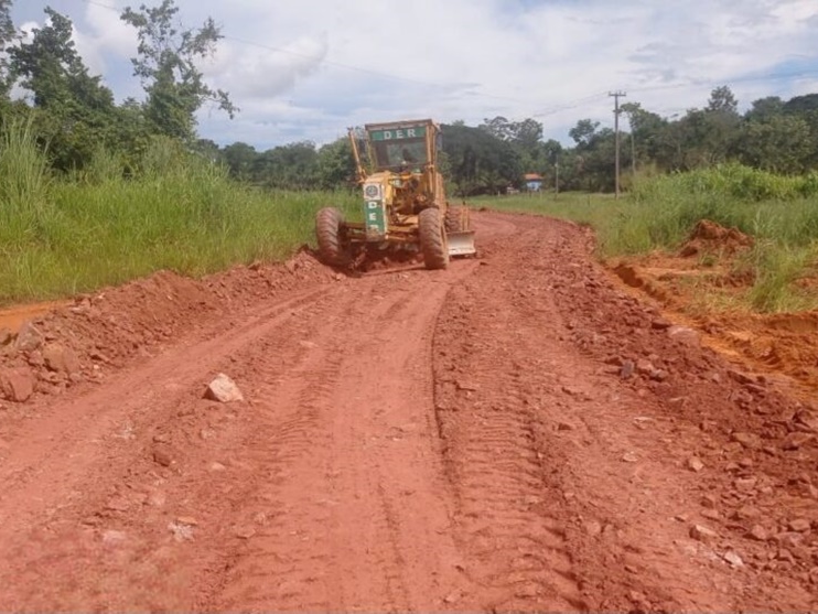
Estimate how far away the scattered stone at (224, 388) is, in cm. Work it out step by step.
Endpoints: (204, 394), (242, 394)
Real size: about 28.7 cm
Size in pixels = 242 - 204 = 38 px
Focal length: about 820 px
Depth = focal length * real size / size in pixels = 820 * 28.7 / 38 = 619.3 cm
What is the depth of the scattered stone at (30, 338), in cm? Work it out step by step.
Endpoints: (16, 349), (38, 328)
Real size: about 26.0 cm
Size in pixels = sqrt((38 - 16)^2 + (349 - 328)^2) = 30 px
Depth = focal length * real size / size in pixels = 820 * 26.0 / 30 = 710.7 cm
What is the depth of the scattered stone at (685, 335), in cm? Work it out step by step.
Endpoints: (667, 331), (700, 338)
Real size: about 32.9 cm
Size in pixels = sqrt((700 - 667)^2 + (338 - 331)^2) = 34 px
Depth = focal length * real size / size in pixels = 820 * 32.9 / 34 = 793.5 cm
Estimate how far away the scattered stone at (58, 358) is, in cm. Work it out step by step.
Endpoints: (41, 353), (80, 363)
Real size: about 35.0 cm
Size in pixels = sqrt((80 - 41)^2 + (363 - 353)^2) = 40 px
Depth = focal length * real size / size in pixels = 820 * 35.0 / 40 = 717.5 cm
